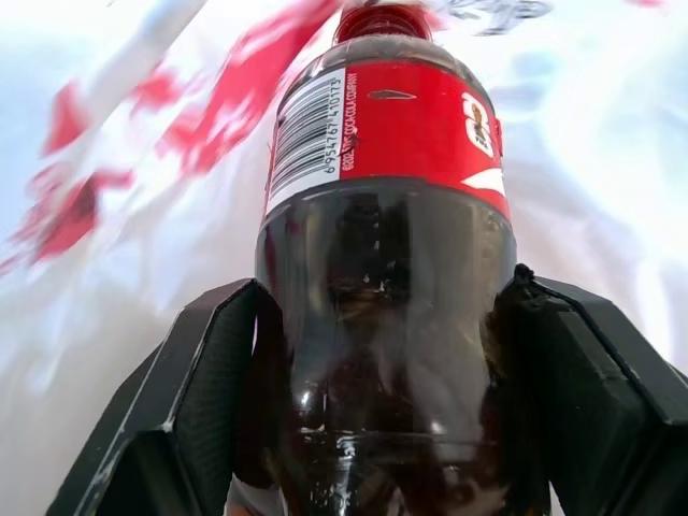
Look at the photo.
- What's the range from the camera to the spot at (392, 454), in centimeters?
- 6.6 cm
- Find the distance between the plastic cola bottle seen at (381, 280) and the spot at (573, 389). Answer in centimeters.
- 3.6 cm
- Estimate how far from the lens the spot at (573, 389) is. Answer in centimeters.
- 6.7 cm
